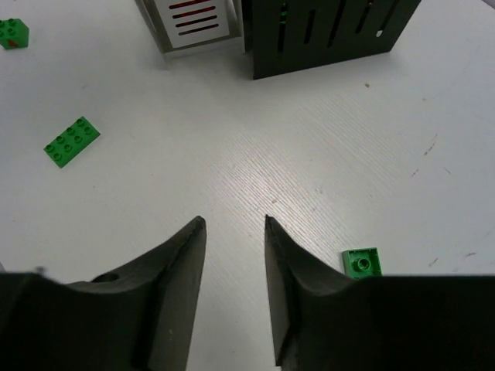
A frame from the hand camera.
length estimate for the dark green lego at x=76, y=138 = 6 centimetres.
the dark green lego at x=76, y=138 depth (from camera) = 38 centimetres.
